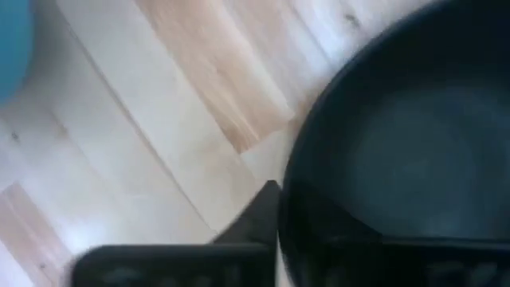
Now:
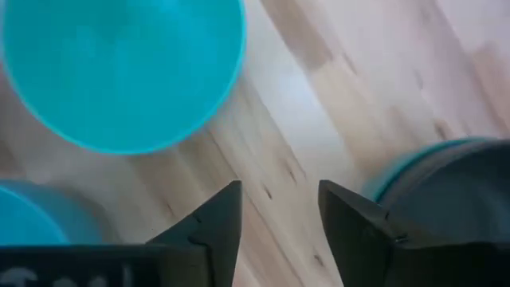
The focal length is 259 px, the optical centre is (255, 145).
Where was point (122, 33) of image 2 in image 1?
out of view
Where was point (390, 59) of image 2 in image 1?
out of view
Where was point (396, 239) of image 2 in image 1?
on the gripper
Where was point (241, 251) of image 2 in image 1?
[234, 13]
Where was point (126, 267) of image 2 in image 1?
on the gripper
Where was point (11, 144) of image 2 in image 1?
out of view
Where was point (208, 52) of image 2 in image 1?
out of view
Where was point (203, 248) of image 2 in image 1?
on the gripper
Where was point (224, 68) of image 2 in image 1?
out of view
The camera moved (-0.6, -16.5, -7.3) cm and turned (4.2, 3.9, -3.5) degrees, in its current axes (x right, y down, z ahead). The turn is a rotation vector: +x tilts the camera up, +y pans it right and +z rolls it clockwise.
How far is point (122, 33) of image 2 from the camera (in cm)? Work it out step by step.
In image 1: out of view, so can't triangulate
Estimated depth ≈ 21.5 cm
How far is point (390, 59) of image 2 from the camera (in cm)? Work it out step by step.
In image 1: out of view, so can't triangulate
Estimated depth ≈ 22.7 cm
